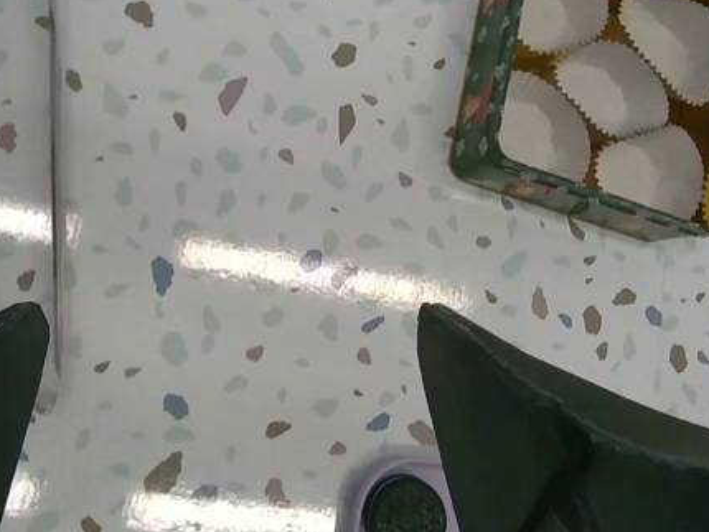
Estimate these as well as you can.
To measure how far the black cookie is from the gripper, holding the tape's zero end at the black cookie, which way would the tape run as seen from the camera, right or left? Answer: left
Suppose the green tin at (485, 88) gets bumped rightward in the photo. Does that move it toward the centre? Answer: no
